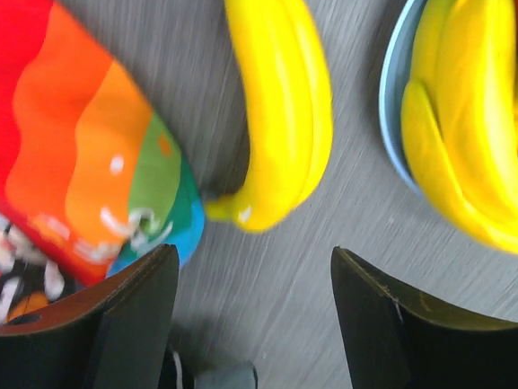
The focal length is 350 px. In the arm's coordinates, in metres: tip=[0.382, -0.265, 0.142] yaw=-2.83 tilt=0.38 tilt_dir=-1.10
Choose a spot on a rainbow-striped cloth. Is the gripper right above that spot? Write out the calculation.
Rainbow-striped cloth: pixel (74, 154)
Going straight down, the gripper lands at: (261, 191)
Gap right in the picture: about -0.107 m
Gap up in the picture: about 0.019 m
Picture right, in the arm's axes = (cos(yaw), sin(yaw)) = (cos(-2.83), sin(-2.83)) = (-0.952, -0.307)
Picture up, in the arm's axes = (-sin(yaw), cos(yaw)) = (0.307, -0.952)
Move = gap right * picture right + gap up * picture up = -0.107 * (-0.952, -0.307) + 0.019 * (0.307, -0.952) = (0.108, 0.015) m
New position = tip + move = (0.382, -0.265) + (0.108, 0.015) = (0.490, -0.250) m
Distance to move = sqrt(0.108^2 + 0.015^2) = 0.109 m
Lined up (within 0.02 m)? 0.109 >= 0.02, so no
